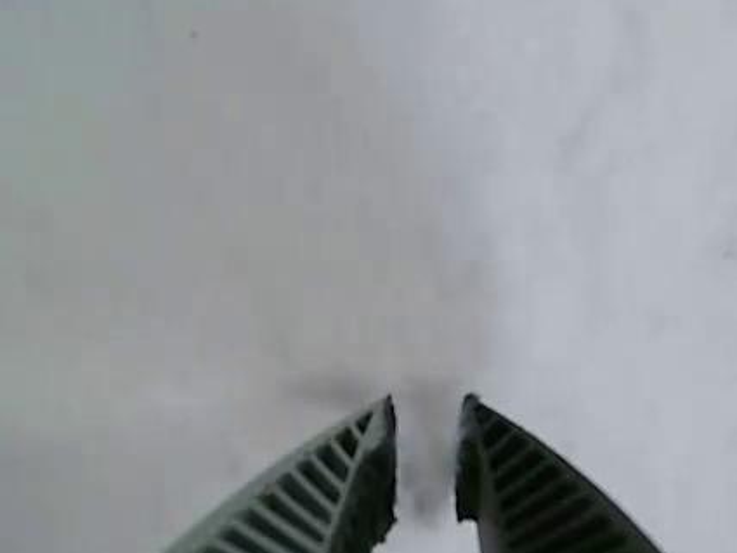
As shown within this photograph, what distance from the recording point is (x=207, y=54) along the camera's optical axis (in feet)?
0.392

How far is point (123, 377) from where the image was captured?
132 millimetres

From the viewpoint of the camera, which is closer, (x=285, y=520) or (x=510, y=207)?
(x=285, y=520)

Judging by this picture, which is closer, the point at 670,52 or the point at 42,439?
the point at 670,52

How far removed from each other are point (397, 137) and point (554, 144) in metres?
0.024

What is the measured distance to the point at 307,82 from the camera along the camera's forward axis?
11.9 centimetres

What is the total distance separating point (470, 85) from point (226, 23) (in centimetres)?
3.7

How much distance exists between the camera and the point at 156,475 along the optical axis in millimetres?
135

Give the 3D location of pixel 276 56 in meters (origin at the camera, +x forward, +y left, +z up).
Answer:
(0.118, 0.013, 0.033)

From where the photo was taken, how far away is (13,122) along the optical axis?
0.409ft

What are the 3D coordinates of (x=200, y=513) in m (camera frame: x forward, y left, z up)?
(0.135, 0.028, -0.040)

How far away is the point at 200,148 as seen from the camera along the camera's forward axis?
123 millimetres

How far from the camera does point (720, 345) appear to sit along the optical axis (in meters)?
0.121

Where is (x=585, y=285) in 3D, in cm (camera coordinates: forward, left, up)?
(12.1, -3.4, -0.1)

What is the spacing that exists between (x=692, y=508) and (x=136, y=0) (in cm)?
11.9

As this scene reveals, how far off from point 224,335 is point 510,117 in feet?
0.186

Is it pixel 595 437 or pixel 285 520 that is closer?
pixel 285 520

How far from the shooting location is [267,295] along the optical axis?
0.414 ft

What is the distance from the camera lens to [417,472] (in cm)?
13.0

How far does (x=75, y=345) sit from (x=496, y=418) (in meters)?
0.069

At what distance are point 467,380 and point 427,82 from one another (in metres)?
0.047
